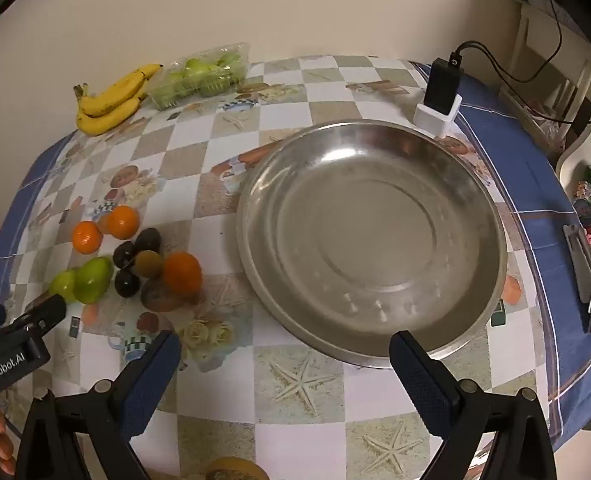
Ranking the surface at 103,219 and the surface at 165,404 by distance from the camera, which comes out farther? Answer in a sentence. The farther one is the surface at 103,219.
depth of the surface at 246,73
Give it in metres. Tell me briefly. Close to 0.368 m.
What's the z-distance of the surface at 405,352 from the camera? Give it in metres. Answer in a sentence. I'd estimate 0.083 m.
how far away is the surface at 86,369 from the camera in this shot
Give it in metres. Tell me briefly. 0.164 m, roughly.
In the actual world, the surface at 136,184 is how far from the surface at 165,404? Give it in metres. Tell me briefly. Around 0.259 m.
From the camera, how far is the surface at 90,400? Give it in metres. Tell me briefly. 0.045 m from the camera.
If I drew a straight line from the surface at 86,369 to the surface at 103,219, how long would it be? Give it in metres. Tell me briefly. About 0.168 m.
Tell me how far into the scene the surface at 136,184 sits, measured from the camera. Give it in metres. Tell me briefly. 0.273 m.
